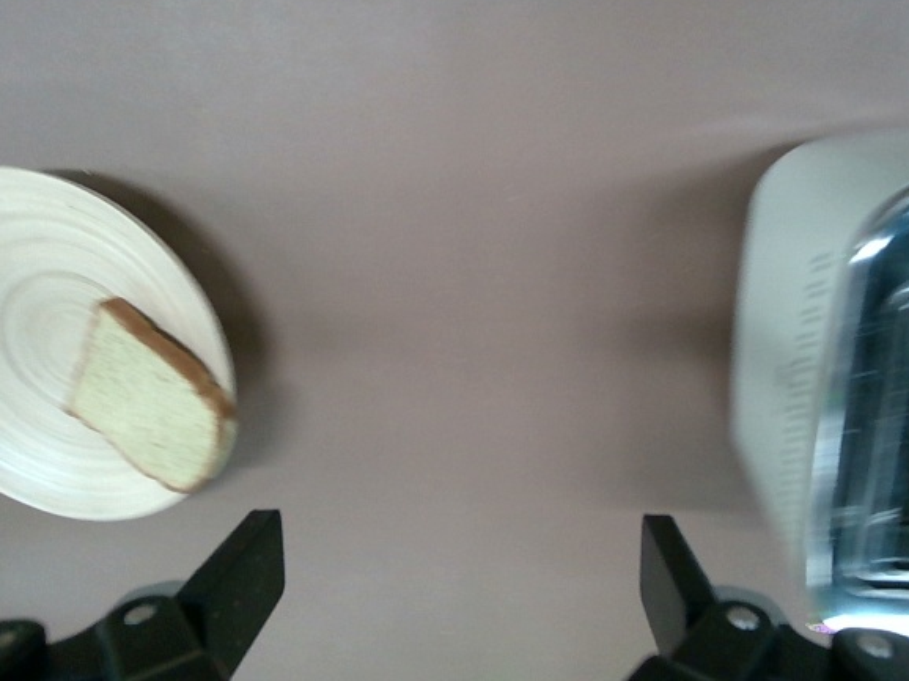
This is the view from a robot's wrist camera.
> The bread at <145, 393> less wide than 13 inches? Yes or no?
Yes.
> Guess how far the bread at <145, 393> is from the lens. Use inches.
Approx. 18.6 inches.
